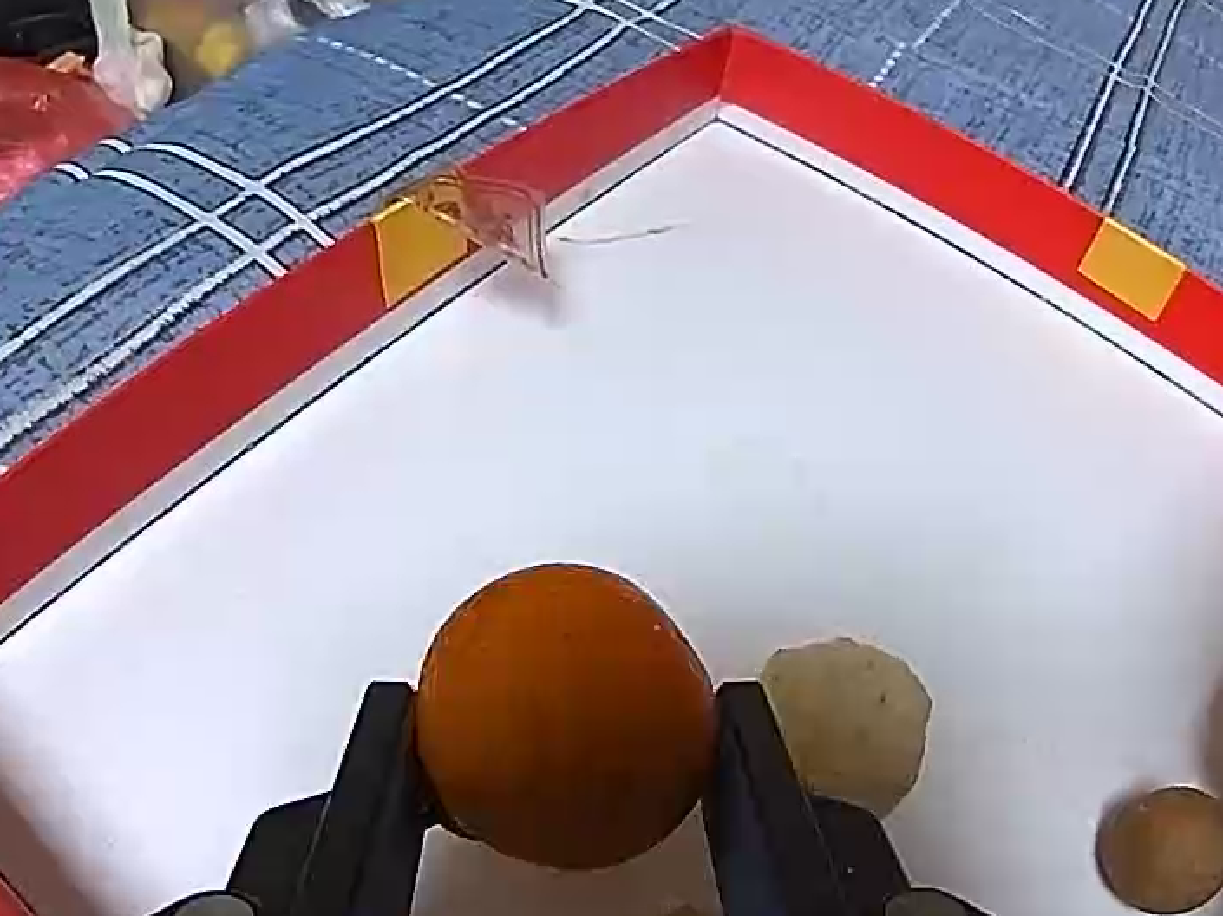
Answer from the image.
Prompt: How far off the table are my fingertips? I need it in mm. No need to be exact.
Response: 25 mm

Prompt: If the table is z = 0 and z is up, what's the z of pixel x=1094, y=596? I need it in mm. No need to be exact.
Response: 0 mm

